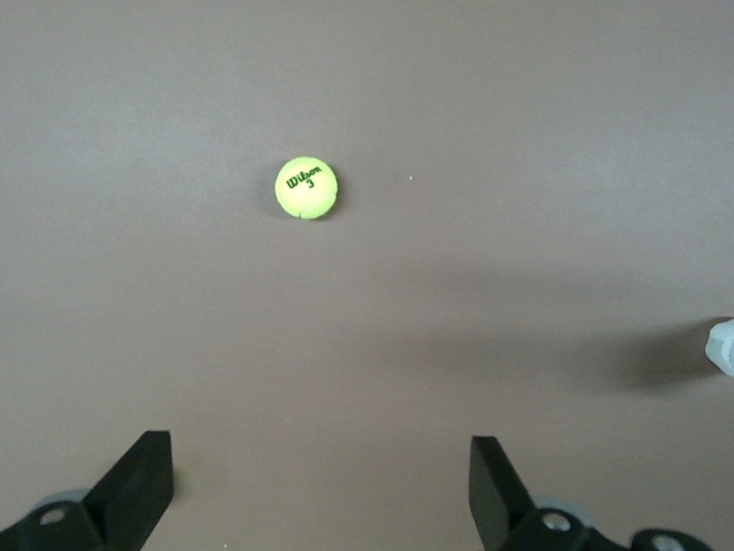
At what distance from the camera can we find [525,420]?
0.653 m

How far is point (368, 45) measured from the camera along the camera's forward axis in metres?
0.581

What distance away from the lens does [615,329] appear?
2.109 feet

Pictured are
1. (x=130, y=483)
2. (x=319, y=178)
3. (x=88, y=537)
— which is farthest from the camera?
(x=319, y=178)

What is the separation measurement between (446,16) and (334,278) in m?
0.331

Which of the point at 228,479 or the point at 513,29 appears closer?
the point at 513,29

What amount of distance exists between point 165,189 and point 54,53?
0.643 feet

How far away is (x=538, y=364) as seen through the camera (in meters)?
0.644

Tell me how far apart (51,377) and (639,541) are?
2.256ft

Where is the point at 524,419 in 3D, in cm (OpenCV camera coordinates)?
(20.0, 18.4, 65.3)

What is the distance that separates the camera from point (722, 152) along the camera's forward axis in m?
0.619

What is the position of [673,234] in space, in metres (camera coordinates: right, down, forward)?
(0.377, -0.050, 0.630)

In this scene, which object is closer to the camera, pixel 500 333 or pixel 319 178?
pixel 319 178

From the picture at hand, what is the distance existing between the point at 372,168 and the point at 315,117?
88 millimetres

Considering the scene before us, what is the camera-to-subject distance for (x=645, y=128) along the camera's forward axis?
24.02 inches

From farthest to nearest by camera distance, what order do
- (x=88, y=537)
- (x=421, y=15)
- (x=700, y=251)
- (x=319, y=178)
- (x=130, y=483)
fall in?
(x=700, y=251), (x=421, y=15), (x=319, y=178), (x=130, y=483), (x=88, y=537)

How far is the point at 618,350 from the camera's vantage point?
647 millimetres

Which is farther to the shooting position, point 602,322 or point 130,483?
point 602,322

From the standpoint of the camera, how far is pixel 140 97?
0.577 metres

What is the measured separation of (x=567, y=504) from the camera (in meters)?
0.672

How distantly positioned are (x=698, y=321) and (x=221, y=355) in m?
0.600

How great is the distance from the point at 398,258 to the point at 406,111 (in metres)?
0.173

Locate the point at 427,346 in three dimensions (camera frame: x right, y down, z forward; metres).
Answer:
(0.074, 0.088, 0.634)
